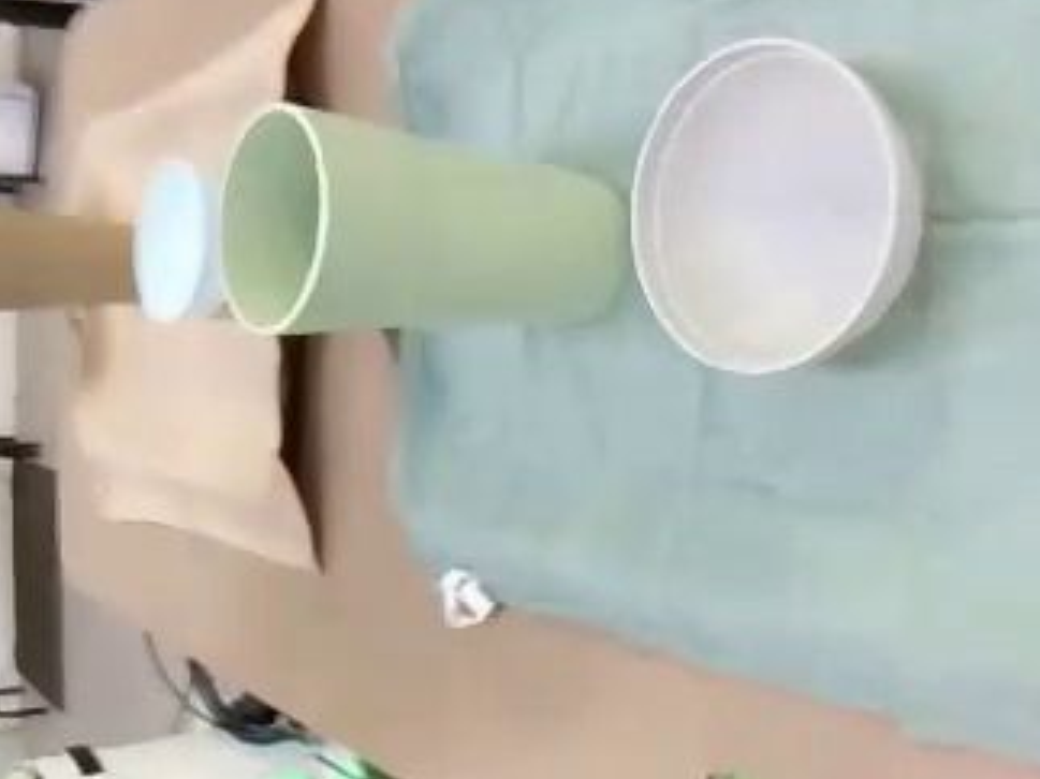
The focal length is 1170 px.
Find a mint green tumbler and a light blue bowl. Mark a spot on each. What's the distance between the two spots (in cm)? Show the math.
Mint green tumbler: pixel (359, 223), depth ≈ 39.7 cm
Light blue bowl: pixel (178, 281), depth ≈ 76.8 cm
Difference across the image ≈ 13.2 cm
Depth difference = 76.8 − 39.7 = 37.1 cm
Total distance = √(difference across the image² + depth difference²) = √(13.2² + 37.1²) = 39.4 cm
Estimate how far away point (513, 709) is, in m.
0.584
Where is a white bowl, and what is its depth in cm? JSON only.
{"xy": [774, 181], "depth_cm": 40.1}
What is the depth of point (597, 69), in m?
0.496
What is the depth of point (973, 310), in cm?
35.1
